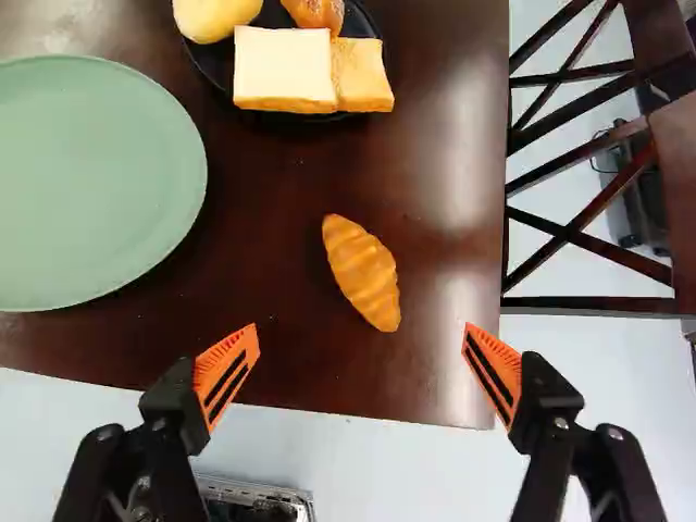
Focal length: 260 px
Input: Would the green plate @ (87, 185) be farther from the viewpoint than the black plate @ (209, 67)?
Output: no
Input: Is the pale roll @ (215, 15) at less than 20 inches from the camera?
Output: yes
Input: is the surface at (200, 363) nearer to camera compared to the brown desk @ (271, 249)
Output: yes
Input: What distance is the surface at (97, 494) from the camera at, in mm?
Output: 79 millimeters
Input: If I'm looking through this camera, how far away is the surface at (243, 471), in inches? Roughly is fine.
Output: 32 inches
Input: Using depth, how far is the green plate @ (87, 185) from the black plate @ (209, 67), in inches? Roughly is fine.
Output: 7 inches
